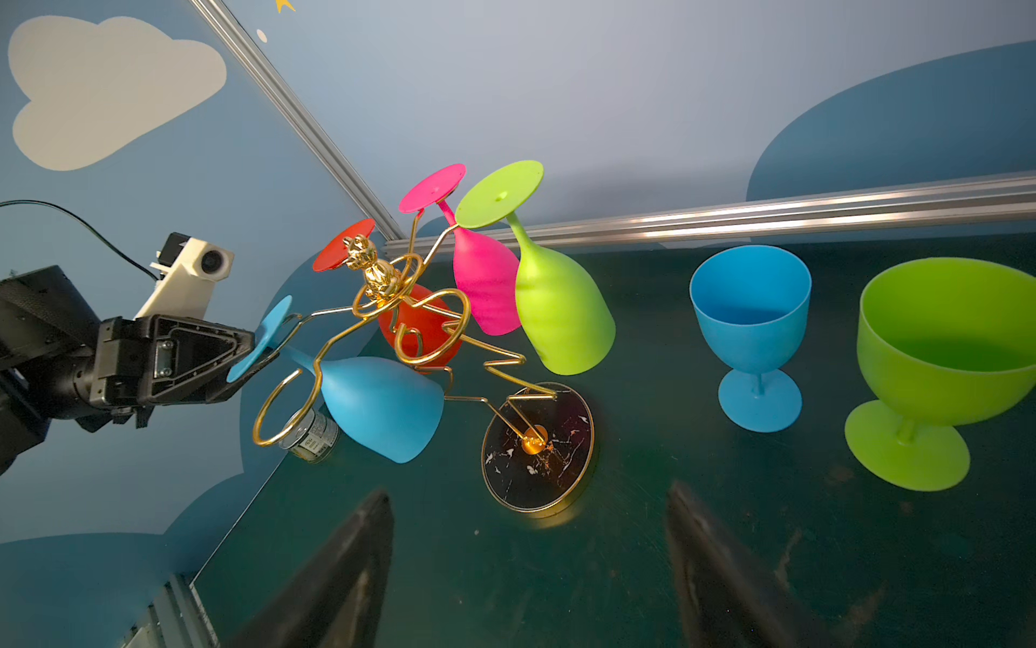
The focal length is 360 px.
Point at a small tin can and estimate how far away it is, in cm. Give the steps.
Pixel: (311, 439)
Edges: (296, 424), (328, 454)
Span in the image = sqrt((328 - 296)**2 + (454 - 424)**2) = 44 px
True span ~ 7.4 cm
Distance = focal length * true span / span in the image = 360 * 7.4 / 44 = 60.5 cm
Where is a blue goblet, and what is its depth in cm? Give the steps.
Pixel: (750, 284)
Edges: (739, 425), (753, 245)
Span in the image = sqrt((753 - 739)**2 + (425 - 245)**2) = 181 px
True span ~ 18.2 cm
Distance = focal length * true span / span in the image = 360 * 18.2 / 181 = 36.2 cm
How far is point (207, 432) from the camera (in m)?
0.679
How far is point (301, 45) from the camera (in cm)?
63.6
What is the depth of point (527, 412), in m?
0.494
